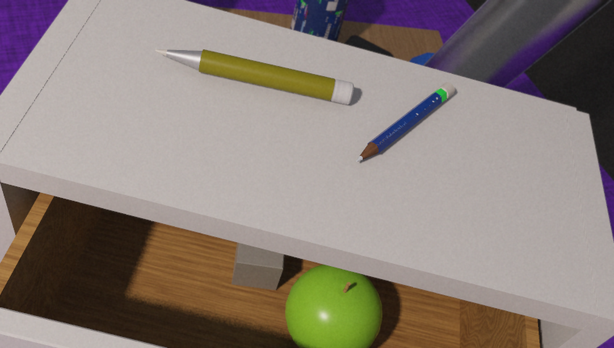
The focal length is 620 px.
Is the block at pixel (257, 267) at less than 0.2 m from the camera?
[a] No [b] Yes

a

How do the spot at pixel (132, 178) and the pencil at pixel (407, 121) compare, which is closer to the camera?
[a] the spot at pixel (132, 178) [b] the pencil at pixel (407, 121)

a

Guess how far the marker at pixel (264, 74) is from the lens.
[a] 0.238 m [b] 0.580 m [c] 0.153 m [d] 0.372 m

d

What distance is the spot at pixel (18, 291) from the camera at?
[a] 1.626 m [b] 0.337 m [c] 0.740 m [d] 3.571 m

b

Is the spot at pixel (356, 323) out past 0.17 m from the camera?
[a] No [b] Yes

b

